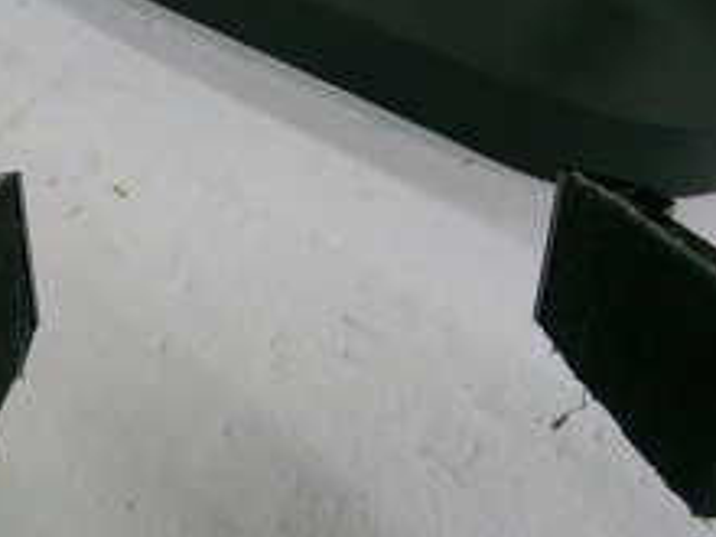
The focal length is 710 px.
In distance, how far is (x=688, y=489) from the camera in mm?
89

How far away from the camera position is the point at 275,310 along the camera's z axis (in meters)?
0.185

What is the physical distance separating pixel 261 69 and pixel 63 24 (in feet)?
0.250

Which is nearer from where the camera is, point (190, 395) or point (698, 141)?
point (190, 395)

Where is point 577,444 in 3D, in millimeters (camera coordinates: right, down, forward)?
(50, 41, 176)

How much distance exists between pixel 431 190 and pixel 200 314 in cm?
7.9

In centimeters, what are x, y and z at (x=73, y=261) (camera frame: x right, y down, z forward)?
(-7.8, -0.2, 18.4)

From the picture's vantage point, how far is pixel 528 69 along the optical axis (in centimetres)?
25.1

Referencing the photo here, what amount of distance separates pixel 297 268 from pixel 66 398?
2.72 inches

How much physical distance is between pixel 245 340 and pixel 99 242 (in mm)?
51

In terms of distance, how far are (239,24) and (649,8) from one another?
0.151m

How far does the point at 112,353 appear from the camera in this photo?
171 mm

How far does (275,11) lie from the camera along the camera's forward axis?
0.742 feet

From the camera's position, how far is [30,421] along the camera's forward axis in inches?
6.22

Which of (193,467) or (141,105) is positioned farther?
(141,105)

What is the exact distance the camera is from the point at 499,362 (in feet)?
0.608

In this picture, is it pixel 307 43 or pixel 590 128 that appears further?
pixel 307 43

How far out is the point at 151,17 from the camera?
24.6 centimetres

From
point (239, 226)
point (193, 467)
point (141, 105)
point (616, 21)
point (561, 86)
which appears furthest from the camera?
point (616, 21)

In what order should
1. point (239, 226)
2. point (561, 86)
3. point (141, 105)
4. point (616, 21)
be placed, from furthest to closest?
point (616, 21), point (561, 86), point (141, 105), point (239, 226)

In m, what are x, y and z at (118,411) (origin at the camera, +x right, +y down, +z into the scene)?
(-0.057, 0.034, 0.163)

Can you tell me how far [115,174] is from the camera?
203 mm
